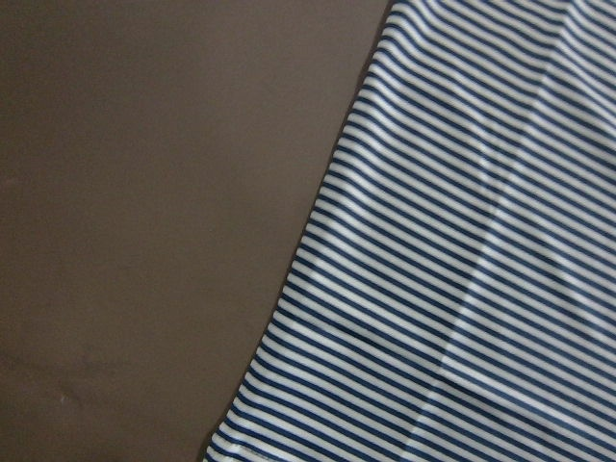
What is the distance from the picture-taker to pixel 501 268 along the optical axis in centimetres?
21.6

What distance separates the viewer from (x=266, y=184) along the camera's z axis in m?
0.207

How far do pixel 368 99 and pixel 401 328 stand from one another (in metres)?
0.109

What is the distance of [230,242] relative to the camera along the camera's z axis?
20.7 cm

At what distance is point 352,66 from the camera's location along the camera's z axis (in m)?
0.209

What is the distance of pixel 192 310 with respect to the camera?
8.10 inches

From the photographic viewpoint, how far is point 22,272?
202 millimetres

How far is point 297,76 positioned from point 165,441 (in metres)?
0.179

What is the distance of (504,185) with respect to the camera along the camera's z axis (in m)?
0.215

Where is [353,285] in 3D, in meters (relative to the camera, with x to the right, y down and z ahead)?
(0.021, 0.024, 0.210)

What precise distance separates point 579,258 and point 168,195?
19.9cm

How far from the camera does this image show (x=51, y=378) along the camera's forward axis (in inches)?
7.95

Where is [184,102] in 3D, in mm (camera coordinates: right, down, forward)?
(-57, -60, 205)

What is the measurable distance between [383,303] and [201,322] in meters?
0.085

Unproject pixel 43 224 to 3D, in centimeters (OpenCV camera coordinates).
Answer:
(-12.0, -0.4, 20.2)

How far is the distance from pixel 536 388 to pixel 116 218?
215 millimetres

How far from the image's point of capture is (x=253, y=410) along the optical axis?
0.204 meters

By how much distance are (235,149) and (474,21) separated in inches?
5.12
